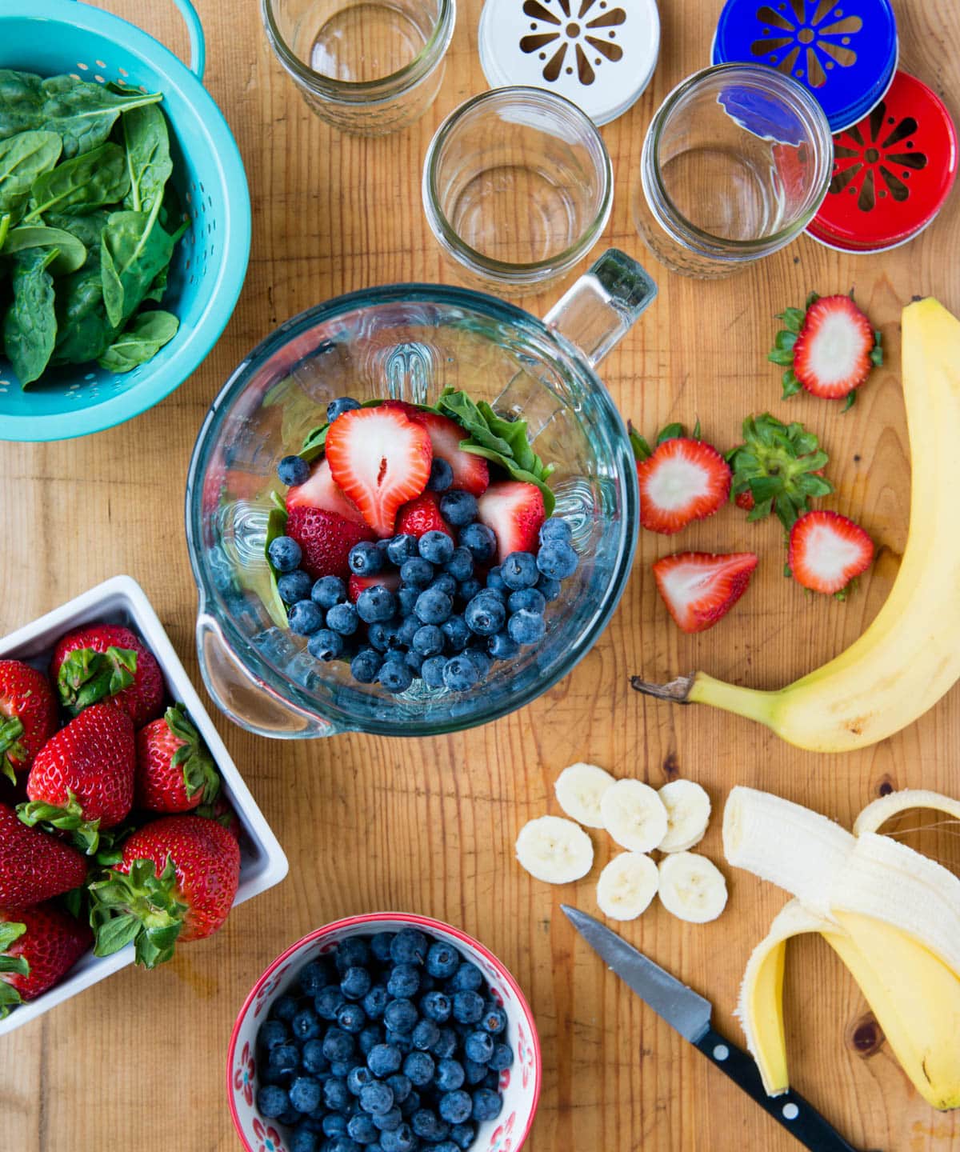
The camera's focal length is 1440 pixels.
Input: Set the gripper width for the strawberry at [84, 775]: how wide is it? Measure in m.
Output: ~0.038 meters
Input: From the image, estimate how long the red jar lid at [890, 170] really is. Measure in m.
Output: ~0.074 meters
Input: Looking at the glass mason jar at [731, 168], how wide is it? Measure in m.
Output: ~0.076 meters
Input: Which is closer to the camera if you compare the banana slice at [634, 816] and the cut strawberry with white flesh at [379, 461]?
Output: the cut strawberry with white flesh
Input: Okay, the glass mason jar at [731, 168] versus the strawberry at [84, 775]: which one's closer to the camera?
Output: the strawberry
